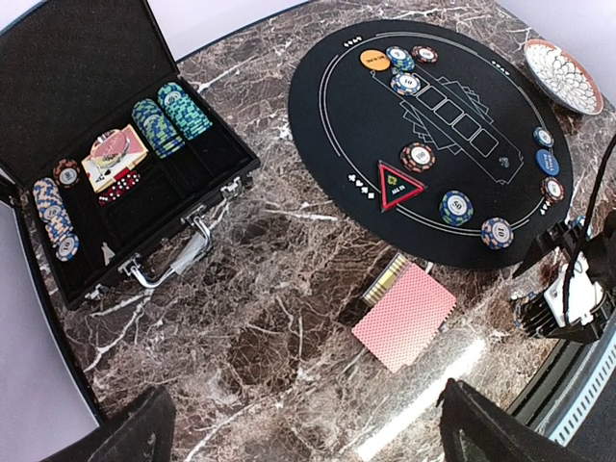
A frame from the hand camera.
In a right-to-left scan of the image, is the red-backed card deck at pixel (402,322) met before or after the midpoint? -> before
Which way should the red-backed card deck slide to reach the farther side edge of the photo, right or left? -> left
